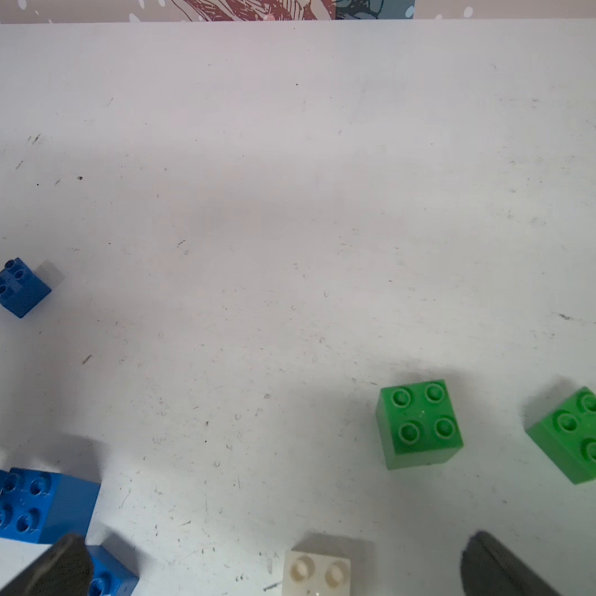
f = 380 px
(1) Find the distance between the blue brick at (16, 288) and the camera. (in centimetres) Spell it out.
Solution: Twenty-nine centimetres.
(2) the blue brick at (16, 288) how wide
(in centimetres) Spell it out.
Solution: Four centimetres.
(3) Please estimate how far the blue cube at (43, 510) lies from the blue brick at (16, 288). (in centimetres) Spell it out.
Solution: Seventeen centimetres.
